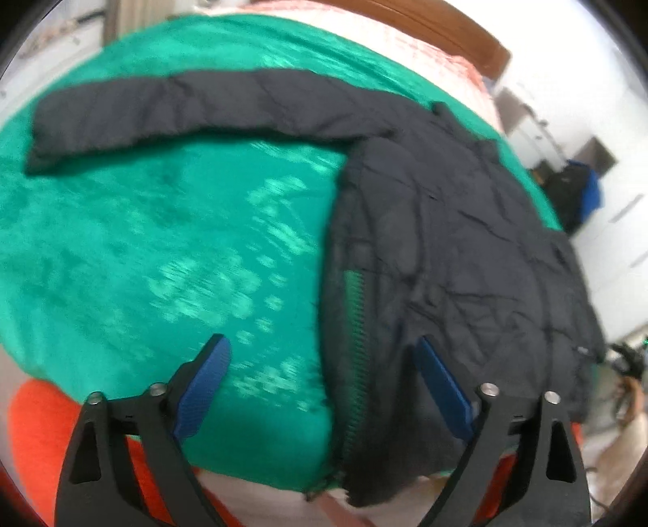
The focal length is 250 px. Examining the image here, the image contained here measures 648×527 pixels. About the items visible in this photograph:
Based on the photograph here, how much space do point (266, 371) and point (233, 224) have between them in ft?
0.351

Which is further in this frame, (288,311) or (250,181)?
(250,181)

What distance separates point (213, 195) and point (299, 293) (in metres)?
0.104

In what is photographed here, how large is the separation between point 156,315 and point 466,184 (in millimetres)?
351

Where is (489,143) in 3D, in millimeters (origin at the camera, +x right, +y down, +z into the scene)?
(404, -304, 447)

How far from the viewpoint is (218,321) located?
14.7 cm

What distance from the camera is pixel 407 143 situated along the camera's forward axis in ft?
0.858

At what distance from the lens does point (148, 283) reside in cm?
13.7

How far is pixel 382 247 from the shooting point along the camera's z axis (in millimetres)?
172

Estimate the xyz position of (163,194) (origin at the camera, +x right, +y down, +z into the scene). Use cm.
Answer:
(-12.8, -6.1, 16.7)

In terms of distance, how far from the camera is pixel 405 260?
0.559 ft

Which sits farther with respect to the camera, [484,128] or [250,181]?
[484,128]

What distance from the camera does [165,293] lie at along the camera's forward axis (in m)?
0.140

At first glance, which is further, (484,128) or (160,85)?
(484,128)

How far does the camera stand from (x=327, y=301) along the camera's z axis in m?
0.162

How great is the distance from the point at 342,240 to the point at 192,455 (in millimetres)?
176

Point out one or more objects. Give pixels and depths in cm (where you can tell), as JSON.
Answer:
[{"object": "green bedspread", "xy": [162, 251], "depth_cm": 14.9}, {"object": "orange cloth", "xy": [37, 438]}, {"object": "black puffer jacket", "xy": [446, 251], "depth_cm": 19.1}]

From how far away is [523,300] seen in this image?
0.205m
